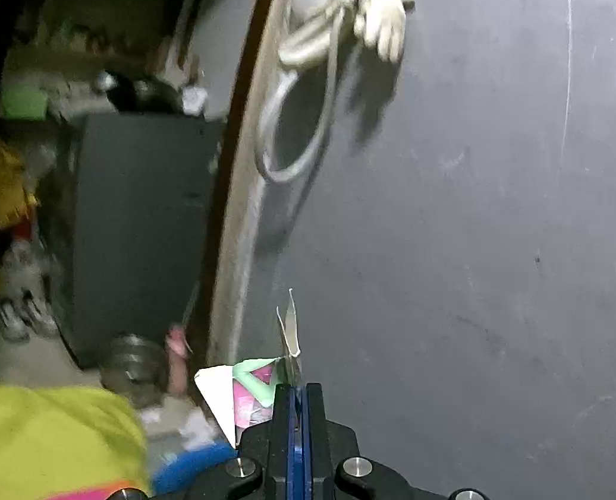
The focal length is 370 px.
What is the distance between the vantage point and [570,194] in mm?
452

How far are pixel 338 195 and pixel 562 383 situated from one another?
590 millimetres

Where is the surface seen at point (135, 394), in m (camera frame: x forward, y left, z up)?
(0.904, 0.499, -0.403)

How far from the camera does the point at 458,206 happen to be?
0.60 m

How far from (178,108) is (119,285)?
685mm

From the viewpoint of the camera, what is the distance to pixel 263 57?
0.80m

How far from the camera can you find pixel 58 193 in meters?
1.11

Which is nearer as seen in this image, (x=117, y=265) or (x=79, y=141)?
(x=79, y=141)

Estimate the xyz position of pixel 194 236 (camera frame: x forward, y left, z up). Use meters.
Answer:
(1.196, 0.381, 0.053)

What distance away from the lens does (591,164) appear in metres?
0.42

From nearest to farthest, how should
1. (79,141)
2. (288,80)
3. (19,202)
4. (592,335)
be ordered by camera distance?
(592,335)
(288,80)
(79,141)
(19,202)

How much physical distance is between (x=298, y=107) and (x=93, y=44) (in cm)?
143.7

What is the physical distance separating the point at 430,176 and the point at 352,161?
19.8 cm

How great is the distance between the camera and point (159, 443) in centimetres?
82.0

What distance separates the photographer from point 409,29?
0.66 metres

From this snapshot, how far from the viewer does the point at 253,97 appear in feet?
2.67

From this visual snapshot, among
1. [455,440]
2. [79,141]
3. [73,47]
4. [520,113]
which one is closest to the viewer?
[520,113]

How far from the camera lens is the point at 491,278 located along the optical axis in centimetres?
55.1

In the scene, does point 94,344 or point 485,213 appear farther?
point 94,344

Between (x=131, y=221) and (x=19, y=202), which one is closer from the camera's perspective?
(x=131, y=221)

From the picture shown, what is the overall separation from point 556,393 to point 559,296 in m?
0.15

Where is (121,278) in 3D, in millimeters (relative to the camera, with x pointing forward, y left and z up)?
(1032, 582, -74)

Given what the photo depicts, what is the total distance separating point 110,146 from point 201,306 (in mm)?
539
